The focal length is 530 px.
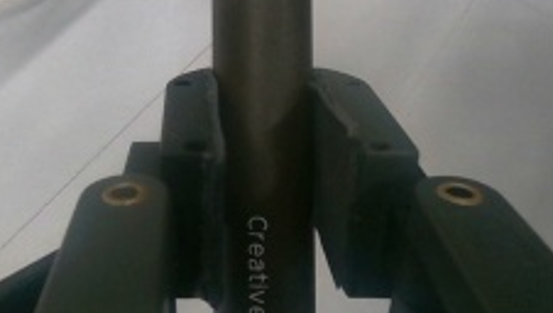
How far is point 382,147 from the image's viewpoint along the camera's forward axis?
0.273 feet

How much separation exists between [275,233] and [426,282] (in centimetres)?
3.1

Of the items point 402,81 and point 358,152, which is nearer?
point 358,152

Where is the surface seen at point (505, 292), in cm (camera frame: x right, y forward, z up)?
(2.5, 6.1, -1.5)

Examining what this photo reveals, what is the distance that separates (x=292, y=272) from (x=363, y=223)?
20 millimetres

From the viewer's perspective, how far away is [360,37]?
0.904ft

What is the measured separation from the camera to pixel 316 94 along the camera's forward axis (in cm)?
10.1

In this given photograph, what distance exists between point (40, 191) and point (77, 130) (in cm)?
3.1

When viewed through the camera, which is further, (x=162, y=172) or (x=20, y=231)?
(x=20, y=231)

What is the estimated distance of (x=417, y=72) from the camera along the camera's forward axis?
0.889 feet

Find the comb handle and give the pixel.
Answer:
(260,118)

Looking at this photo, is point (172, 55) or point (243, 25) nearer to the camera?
point (243, 25)

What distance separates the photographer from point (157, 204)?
0.244ft

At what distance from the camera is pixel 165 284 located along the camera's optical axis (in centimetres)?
6.2

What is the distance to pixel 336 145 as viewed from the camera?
9.1cm

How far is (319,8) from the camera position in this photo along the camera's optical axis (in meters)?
0.281

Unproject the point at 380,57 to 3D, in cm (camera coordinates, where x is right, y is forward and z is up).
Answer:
(5.1, 27.1, 4.9)

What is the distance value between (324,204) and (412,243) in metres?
0.022
